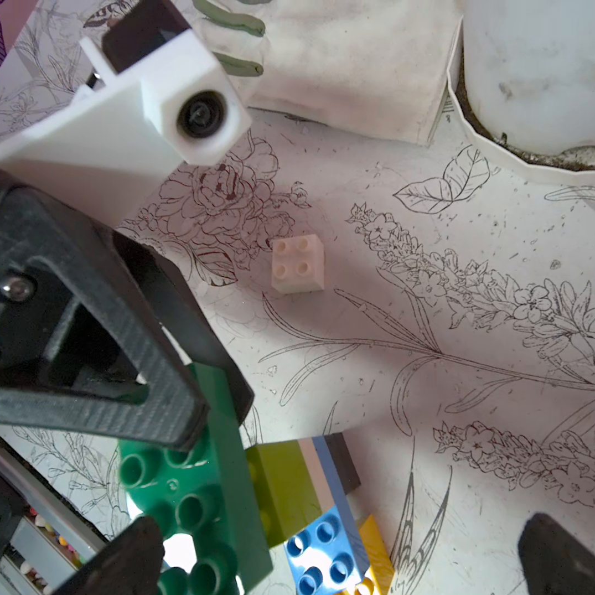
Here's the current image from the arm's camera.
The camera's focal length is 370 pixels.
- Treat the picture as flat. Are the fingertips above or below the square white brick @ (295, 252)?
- Below.
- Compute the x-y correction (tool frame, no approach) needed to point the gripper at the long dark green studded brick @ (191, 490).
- Left by 4.3 centimeters / up by 0.1 centimeters.
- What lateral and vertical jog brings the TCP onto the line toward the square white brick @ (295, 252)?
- Left by 3.2 centimeters / up by 1.5 centimeters.
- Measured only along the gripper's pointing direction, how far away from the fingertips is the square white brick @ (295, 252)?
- 18.7 centimeters.
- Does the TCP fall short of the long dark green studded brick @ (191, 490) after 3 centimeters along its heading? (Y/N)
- N.
